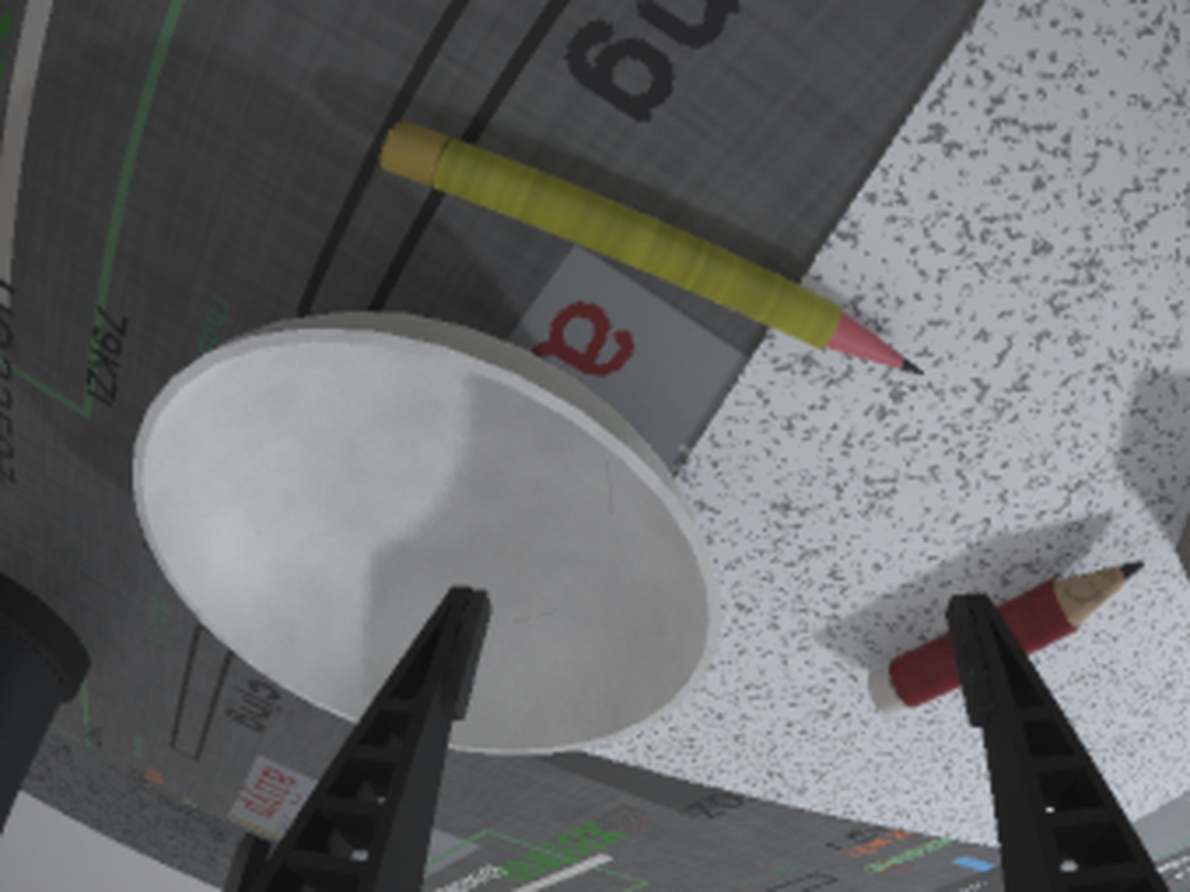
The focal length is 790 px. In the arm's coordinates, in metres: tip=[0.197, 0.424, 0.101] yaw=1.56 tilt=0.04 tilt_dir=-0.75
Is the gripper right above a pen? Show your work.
Pen: at (631, 239)
Where the gripper would land: (732, 297)
Error right in the image ~ -0.020 m
Error up in the image ~ 0.020 m
Image right, in the arm's axes = (cos(yaw), sin(yaw)) = (cos(1.56), sin(1.56)) = (0.011, 1.000)
Image up, in the arm's axes = (-sin(yaw), cos(yaw)) = (-1.000, 0.011)
Move = error right * image right + error up * image up = -0.020 * (0.011, 1.000) + 0.020 * (-1.000, 0.011) = (-0.020, -0.020) m
Goal = tip + move = (0.197, 0.424) + (-0.020, -0.020) = (0.177, 0.404) m
Distance to move = sqrt((-0.020)**2 + (-0.020)**2) = 0.028 m
Lined up (within 0.02 m)? 0.028 >= 0.02, so no
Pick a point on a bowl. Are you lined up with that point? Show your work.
Bowl: at (418, 501)
Where the gripper would land: (732, 297)
Error right in the image ~ -0.087 m
Error up in the image ~ -0.061 m
Image right, in the arm's axes = (cos(yaw), sin(yaw)) = (cos(1.56), sin(1.56)) = (0.011, 1.000)
Image up, in the arm's axes = (-sin(yaw), cos(yaw)) = (-1.000, 0.011)
Move = error right * image right + error up * image up = -0.087 * (0.011, 1.000) + (-0.061) * (-1.000, 0.011) = (0.060, -0.088) m
Goal = tip + move = (0.197, 0.424) + (0.060, -0.088) = (0.257, 0.336) m
Distance to move = sqrt(0.060**2 + (-0.088)**2) = 0.107 m
Lined up (within 0.02 m)? 0.107 >= 0.02, so no
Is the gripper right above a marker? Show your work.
Marker: at (1030, 620)
Where the gripper would land: (732, 297)
Error right in the image ~ 0.090 m
Error up in the image ~ -0.092 m
Image right, in the arm's axes = (cos(yaw), sin(yaw)) = (cos(1.56), sin(1.56)) = (0.011, 1.000)
Image up, in the arm's axes = (-sin(yaw), cos(yaw)) = (-1.000, 0.011)
Move = error right * image right + error up * image up = 0.090 * (0.011, 1.000) + (-0.092) * (-1.000, 0.011) = (0.093, 0.089) m
Goal = tip + move = (0.197, 0.424) + (0.093, 0.089) = (0.290, 0.513) m
Distance to move = sqrt(0.093**2 + 0.089**2) = 0.129 m
Lined up (within 0.02 m)? 0.129 >= 0.02, so no
